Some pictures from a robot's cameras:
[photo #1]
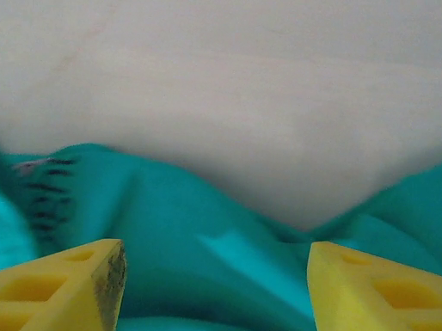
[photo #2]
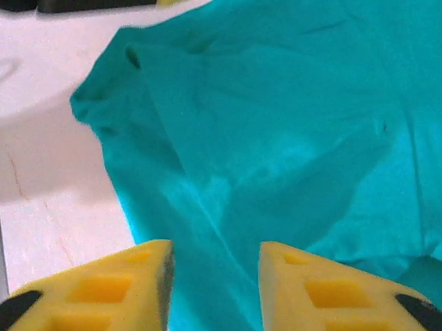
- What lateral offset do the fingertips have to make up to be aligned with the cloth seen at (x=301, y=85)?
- right by 2.0 inches
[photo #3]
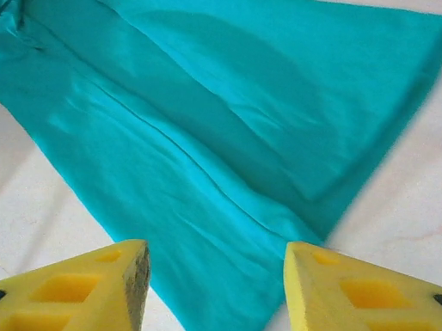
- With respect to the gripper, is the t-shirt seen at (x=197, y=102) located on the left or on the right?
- left
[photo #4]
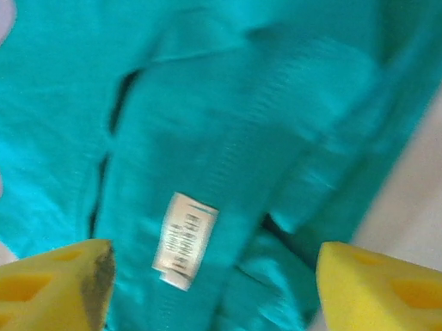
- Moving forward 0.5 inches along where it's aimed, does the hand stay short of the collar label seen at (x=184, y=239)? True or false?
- true
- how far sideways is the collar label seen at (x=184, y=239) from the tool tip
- left by 0.5 inches
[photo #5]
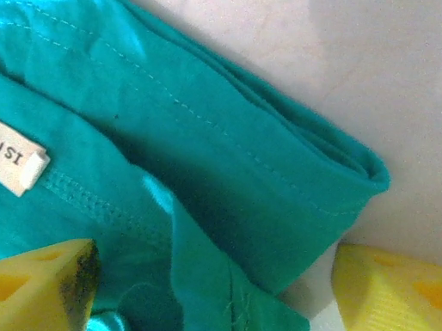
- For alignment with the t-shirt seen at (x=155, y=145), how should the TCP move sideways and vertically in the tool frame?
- left by 0.7 inches / up by 1.2 inches
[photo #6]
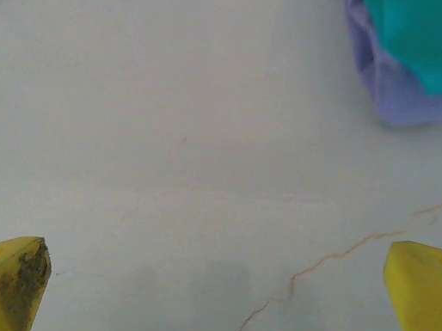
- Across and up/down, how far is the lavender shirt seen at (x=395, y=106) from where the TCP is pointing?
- right by 3.6 inches / up by 0.3 inches
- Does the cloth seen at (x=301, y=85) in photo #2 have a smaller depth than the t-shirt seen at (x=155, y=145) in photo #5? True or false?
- false
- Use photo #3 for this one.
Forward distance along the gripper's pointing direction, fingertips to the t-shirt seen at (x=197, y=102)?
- 6.7 inches
